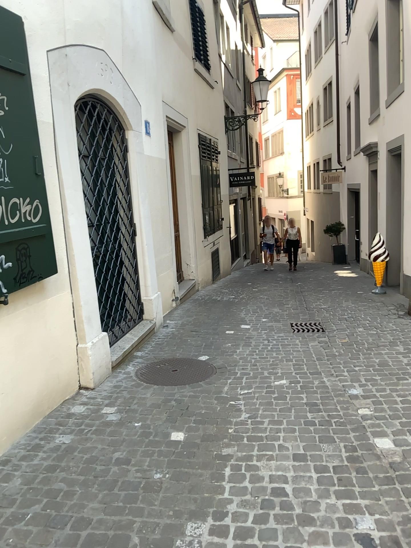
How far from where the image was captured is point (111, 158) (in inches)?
183

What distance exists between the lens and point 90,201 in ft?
13.3

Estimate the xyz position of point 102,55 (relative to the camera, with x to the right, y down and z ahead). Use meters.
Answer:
(-0.92, -1.93, 4.07)

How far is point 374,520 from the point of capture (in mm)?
2043

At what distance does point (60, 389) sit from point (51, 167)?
1619mm

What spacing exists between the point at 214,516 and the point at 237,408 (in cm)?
114

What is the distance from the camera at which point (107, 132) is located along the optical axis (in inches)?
177

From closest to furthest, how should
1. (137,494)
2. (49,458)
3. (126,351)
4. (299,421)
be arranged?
(137,494) → (49,458) → (299,421) → (126,351)

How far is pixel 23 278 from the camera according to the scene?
111 inches

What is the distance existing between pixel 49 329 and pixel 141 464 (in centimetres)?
122

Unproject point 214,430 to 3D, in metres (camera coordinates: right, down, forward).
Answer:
(0.05, 1.01, 2.93)

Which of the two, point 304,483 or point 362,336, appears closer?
point 304,483

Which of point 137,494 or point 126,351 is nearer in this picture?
point 137,494

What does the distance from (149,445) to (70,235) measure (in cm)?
170

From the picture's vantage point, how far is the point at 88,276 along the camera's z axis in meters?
3.70

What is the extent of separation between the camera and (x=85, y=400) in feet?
11.2

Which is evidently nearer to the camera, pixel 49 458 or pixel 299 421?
pixel 49 458

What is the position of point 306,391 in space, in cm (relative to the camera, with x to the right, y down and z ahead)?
(75, 90, 344)

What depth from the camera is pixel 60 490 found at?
2.35 m

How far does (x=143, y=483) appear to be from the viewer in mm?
2379

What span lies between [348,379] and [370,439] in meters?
0.94

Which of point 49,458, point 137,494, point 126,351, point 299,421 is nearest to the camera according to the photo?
point 137,494

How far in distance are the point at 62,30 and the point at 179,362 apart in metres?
2.90
